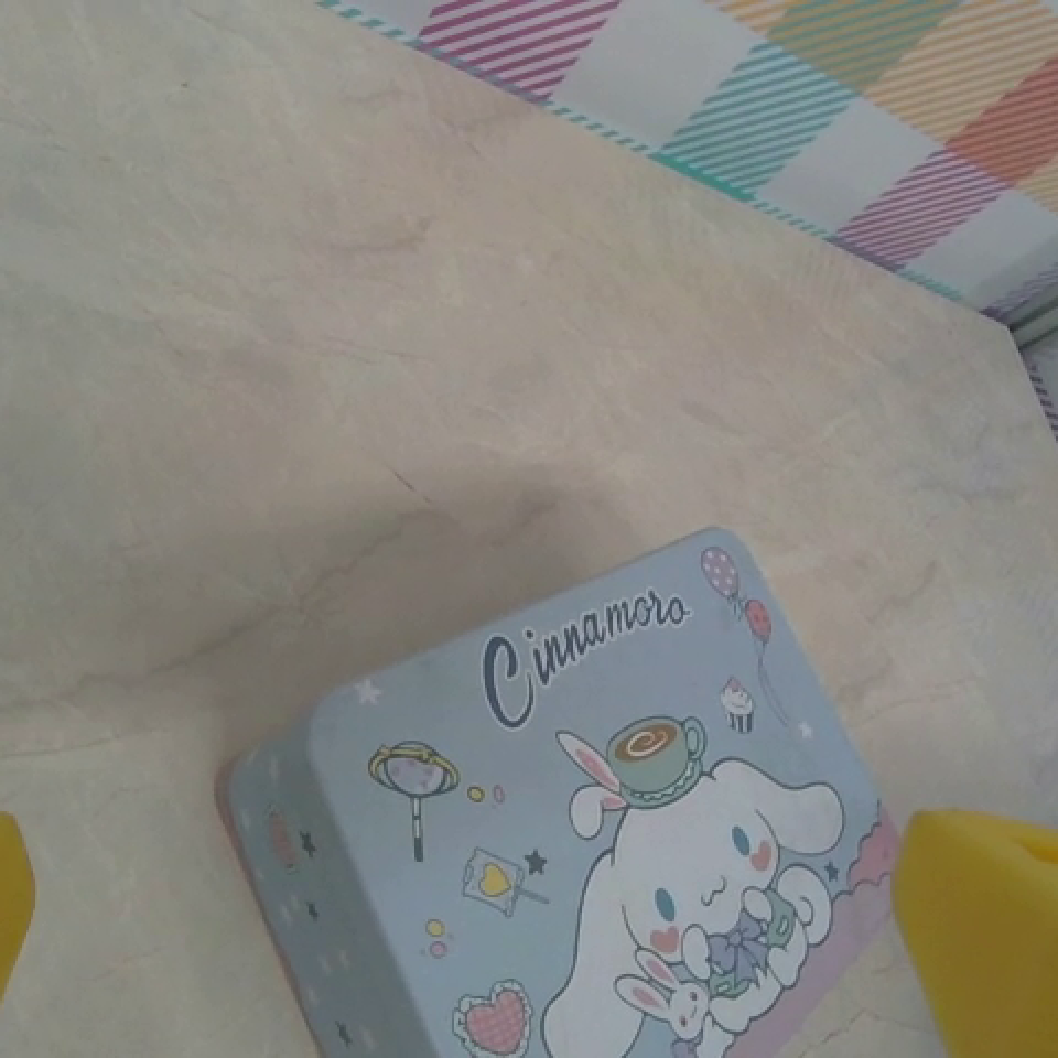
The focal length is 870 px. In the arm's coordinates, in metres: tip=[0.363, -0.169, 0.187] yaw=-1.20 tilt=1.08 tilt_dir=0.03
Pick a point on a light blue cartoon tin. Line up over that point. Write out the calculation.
Light blue cartoon tin: at (587, 832)
Going straight down, the gripper lands at: (109, 960)
Error right in the picture ≈ 0.092 m
Error up in the picture ≈ 0.027 m
Picture right, in the arm's axes = (cos(yaw), sin(yaw)) = (cos(-1.20), sin(-1.20)) = (0.362, -0.932)
Picture up, in the arm's axes = (-sin(yaw), cos(yaw)) = (0.932, 0.362)
Move = error right × picture right + error up × picture up = 0.092 × (0.362, -0.932) + 0.027 × (0.932, 0.362) = (0.058, -0.076) m
New position = tip + move = (0.363, -0.169) + (0.058, -0.076) = (0.421, -0.245) m
Length of the move = √(0.058² + (-0.076)²) = 0.096 m
Lined up before the move (within 0.02 m)? 0.096 ≥ 0.02, so no
